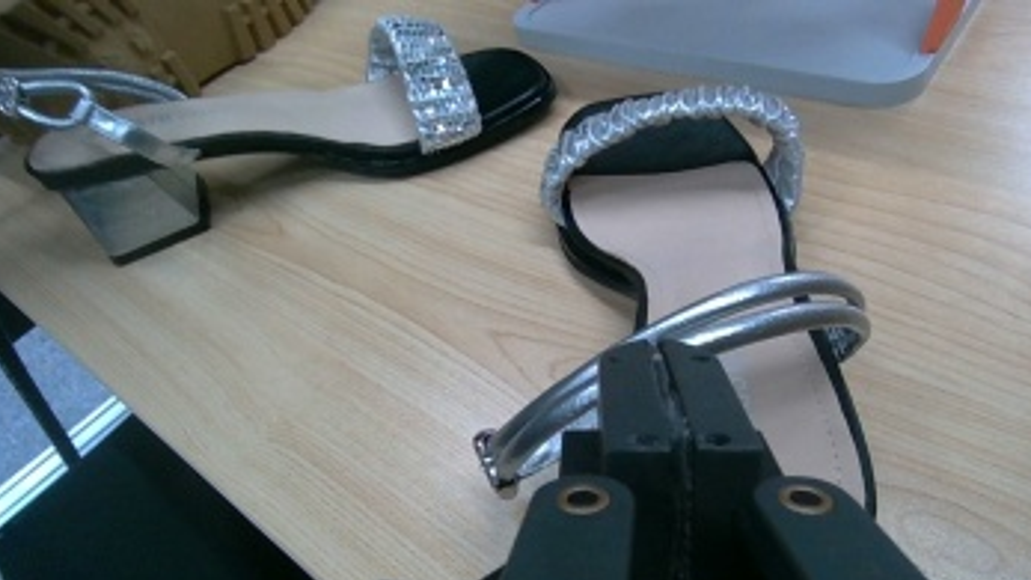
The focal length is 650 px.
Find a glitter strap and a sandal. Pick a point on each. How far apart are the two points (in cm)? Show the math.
Glitter strap: at (408, 46), depth ≈ 30.8 cm
Sandal: at (387, 126), depth ≈ 32.2 cm
Offset across the image ≈ 3.7 cm
Depth offset = 32.2 − 30.8 = 1.4 cm
Total distance = √(offset across the image² + depth offset²) = √(3.7² + 1.4²) = 4.0 cm
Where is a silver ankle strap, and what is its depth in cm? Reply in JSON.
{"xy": [750, 313], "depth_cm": 14.3}
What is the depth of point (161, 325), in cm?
27.9
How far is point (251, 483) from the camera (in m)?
0.219
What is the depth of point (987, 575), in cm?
16.2
